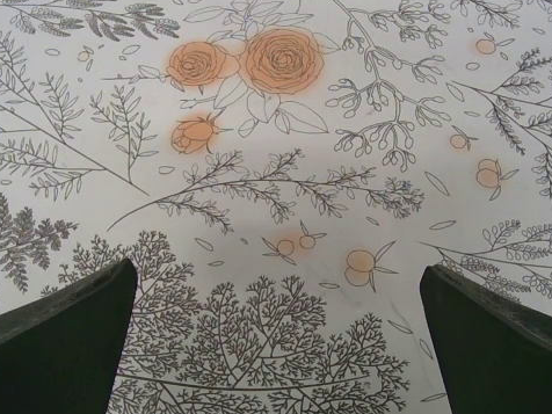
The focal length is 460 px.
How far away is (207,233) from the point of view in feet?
0.619

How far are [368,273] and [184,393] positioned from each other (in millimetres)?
83

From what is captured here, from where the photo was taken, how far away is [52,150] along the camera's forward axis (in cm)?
20.7

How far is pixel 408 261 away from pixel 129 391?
0.117 meters

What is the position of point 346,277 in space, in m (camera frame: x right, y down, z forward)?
(0.028, 0.028, 0.179)

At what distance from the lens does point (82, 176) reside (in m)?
0.202

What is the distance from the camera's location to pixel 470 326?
0.110 m

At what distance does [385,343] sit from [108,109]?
6.29 inches

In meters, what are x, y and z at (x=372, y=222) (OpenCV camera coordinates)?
(0.040, 0.006, 0.187)

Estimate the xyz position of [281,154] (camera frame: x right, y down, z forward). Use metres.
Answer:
(0.002, -0.023, 0.200)

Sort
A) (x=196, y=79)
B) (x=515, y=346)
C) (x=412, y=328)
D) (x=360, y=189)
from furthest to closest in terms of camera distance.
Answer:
(x=196, y=79)
(x=360, y=189)
(x=412, y=328)
(x=515, y=346)

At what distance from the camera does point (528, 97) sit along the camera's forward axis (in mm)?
205

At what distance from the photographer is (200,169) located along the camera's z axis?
20.0cm

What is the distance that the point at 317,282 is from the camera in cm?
17.9

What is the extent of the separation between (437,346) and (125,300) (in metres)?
0.096

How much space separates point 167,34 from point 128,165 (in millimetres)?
74

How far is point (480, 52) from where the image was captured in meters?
0.216

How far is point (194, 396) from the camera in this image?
0.542ft

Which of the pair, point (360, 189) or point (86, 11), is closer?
point (360, 189)

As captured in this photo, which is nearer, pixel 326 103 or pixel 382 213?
pixel 382 213

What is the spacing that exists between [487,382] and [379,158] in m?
0.115

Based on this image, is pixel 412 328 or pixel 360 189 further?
pixel 360 189

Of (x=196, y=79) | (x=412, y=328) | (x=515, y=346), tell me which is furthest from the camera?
(x=196, y=79)
